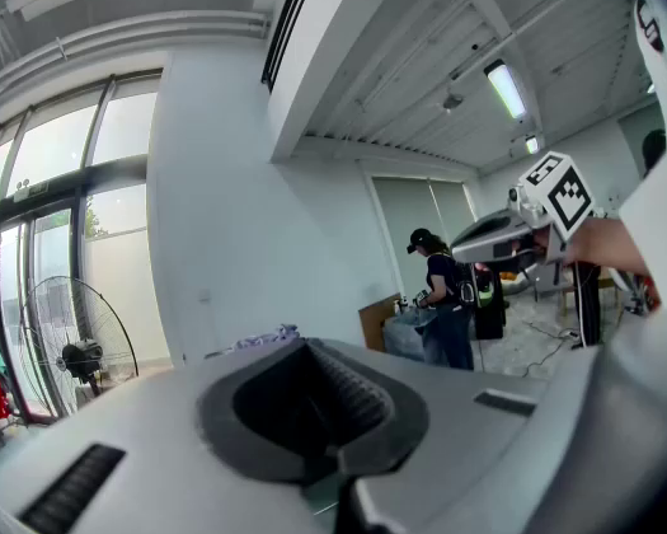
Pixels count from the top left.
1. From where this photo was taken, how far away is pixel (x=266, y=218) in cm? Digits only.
157
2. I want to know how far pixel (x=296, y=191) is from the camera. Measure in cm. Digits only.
176
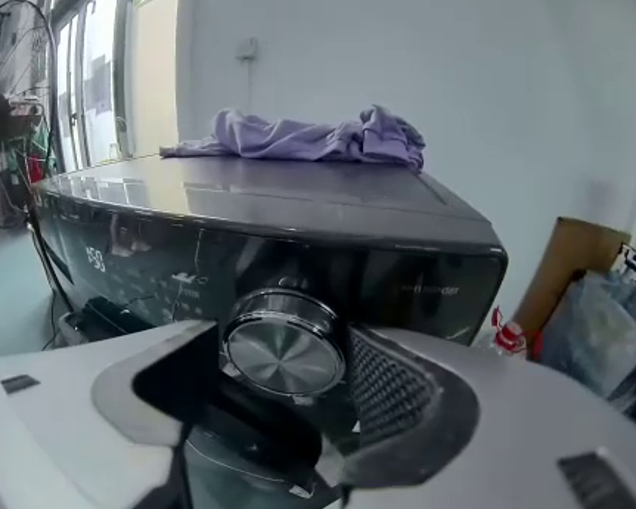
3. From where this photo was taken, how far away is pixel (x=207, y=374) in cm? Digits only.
10
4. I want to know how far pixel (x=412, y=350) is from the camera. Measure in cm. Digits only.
8
